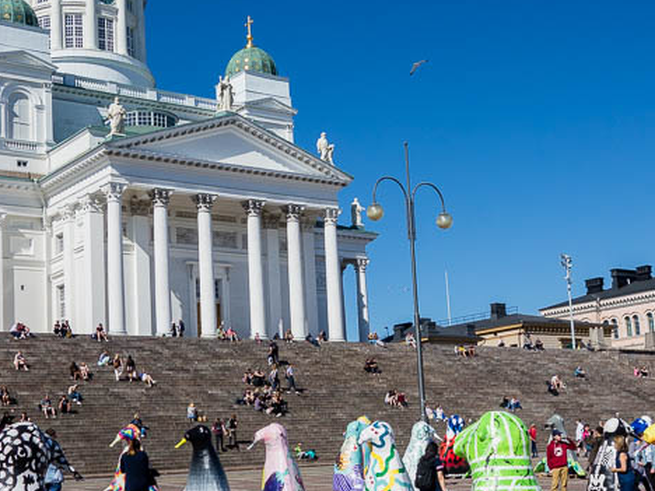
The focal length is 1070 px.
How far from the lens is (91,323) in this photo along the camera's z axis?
5347 cm

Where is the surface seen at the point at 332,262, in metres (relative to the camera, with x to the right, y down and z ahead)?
(0.27, 0.96, 60.04)

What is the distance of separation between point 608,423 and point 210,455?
738cm

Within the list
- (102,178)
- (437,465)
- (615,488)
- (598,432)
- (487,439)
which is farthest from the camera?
(102,178)

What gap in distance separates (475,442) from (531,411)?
3759cm

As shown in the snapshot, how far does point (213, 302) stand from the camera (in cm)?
5613

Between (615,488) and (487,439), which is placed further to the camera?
(615,488)

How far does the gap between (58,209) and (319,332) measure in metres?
16.5

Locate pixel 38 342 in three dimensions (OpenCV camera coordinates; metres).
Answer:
(-11.35, 3.80, 41.87)

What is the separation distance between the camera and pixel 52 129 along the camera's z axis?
62618 millimetres

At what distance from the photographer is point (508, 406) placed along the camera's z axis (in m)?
42.5

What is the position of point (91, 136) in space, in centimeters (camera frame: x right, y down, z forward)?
(-1253, -577, 5725)

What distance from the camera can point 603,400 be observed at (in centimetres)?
4743

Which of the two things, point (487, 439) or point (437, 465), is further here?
point (437, 465)

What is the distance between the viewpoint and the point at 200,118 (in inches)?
2668

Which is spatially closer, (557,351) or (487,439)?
(487,439)

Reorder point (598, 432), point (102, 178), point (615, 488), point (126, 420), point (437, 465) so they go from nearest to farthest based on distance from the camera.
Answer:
point (437, 465)
point (615, 488)
point (598, 432)
point (126, 420)
point (102, 178)

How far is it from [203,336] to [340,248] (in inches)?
884

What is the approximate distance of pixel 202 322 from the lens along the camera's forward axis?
5380 centimetres

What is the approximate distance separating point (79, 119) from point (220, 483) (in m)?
48.9

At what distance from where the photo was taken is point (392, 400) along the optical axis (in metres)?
41.6

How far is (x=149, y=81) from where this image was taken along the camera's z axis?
71.5m

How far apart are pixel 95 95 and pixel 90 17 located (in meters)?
7.43
